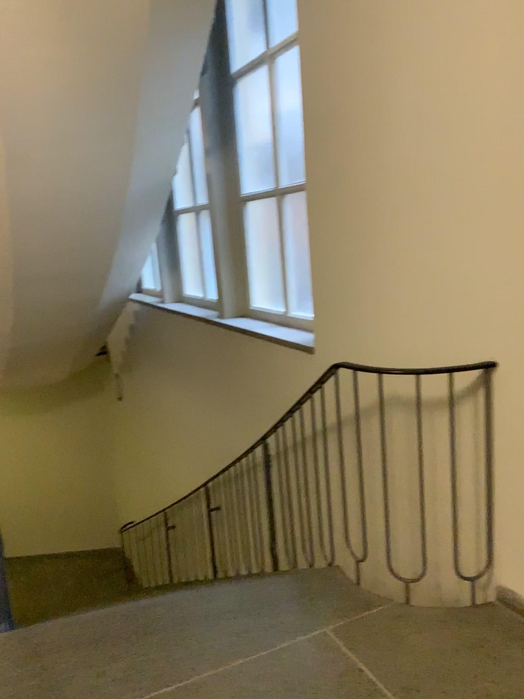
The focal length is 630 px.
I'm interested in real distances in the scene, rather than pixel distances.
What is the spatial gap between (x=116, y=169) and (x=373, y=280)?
6.95ft

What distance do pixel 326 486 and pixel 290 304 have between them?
183 centimetres

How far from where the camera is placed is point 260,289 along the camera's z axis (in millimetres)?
4963

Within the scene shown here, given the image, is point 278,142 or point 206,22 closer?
point 206,22

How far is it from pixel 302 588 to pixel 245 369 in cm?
215

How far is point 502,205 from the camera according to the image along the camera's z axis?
83.6 inches

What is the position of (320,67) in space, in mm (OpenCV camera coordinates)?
(280, -1359, 3042)

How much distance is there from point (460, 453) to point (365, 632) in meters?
0.77

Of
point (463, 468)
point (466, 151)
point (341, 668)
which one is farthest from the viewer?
point (463, 468)

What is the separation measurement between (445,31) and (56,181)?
271 cm

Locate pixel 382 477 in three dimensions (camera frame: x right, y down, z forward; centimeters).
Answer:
(58, 61, 304)

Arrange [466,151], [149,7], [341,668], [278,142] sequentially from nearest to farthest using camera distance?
[341,668], [466,151], [149,7], [278,142]

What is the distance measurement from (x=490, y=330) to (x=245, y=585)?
4.69ft

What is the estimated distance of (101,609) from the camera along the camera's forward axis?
255cm

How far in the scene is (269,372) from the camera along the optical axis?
4.21 m

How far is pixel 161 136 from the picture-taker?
13.3 feet

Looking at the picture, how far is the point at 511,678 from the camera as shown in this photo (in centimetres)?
199

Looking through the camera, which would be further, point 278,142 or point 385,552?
point 278,142

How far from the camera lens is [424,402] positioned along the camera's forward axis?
268 centimetres

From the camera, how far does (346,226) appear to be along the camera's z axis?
3.04 m

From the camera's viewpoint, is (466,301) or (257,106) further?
(257,106)

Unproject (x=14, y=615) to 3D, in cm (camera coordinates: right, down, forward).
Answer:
(-99, 107, 258)

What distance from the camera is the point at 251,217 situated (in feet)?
15.9
